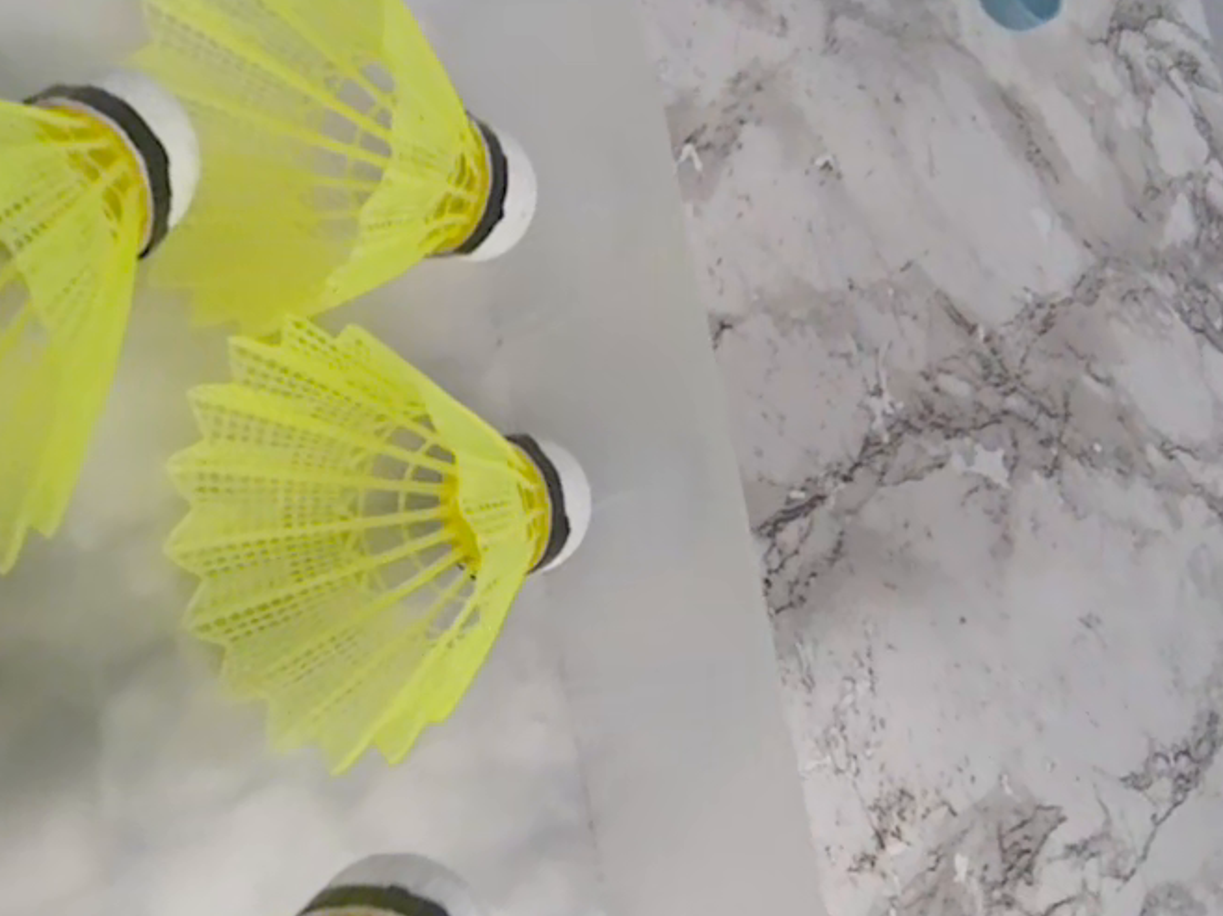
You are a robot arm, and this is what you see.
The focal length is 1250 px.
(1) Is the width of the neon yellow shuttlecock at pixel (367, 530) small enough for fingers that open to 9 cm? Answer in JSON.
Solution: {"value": true}
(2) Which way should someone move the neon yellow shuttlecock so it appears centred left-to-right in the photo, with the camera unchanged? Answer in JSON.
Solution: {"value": "right"}
